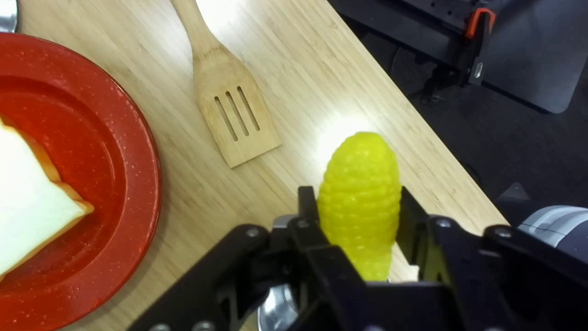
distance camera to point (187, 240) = 12.9 inches
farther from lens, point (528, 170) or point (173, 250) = point (528, 170)
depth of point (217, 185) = 12.9 inches
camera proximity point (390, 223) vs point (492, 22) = point (390, 223)
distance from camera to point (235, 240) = 4.5 inches
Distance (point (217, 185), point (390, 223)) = 8.4 inches
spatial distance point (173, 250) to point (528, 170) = 56.1 inches
